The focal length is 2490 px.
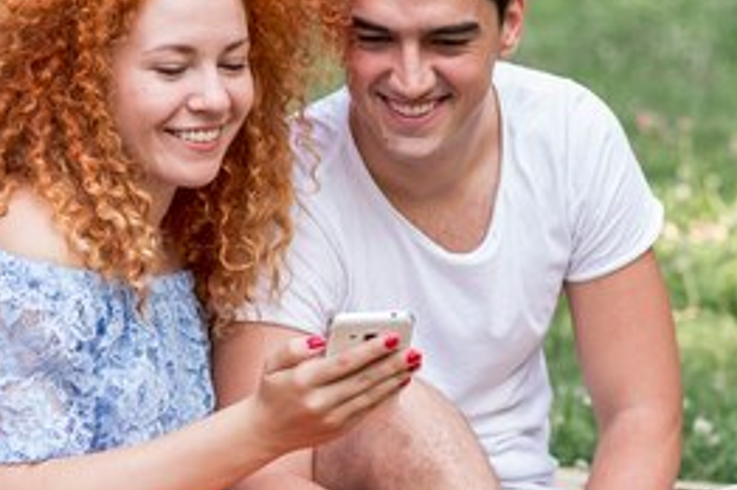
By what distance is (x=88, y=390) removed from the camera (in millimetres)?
3394

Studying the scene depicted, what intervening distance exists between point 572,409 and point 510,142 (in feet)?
6.19

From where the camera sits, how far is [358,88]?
12.4 ft

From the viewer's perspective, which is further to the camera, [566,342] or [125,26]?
[566,342]

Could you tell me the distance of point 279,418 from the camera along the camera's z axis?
124 inches

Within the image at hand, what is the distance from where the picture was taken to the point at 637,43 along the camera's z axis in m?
12.4

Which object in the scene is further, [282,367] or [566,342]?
[566,342]

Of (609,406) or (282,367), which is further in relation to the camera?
(609,406)

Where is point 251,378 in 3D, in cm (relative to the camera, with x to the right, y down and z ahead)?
(-17, 20, 373)

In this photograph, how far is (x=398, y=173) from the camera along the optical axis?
3880mm

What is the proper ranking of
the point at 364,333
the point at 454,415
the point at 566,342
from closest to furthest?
the point at 364,333 → the point at 454,415 → the point at 566,342

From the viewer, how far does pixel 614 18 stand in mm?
13681

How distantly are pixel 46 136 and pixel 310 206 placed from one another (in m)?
0.54

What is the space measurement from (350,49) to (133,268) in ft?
1.88

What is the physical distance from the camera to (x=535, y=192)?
3942 mm

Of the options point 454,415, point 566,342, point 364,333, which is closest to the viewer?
point 364,333

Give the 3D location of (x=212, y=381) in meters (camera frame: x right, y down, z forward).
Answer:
(-0.23, 0.20, 3.75)

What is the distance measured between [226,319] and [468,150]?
481 millimetres

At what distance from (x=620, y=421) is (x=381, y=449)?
497 mm

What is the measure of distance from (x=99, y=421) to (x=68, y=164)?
353mm

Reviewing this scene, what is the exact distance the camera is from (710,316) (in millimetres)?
6618

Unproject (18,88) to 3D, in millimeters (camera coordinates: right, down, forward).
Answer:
(-484, -217, 3485)

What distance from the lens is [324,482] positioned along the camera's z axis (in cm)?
378
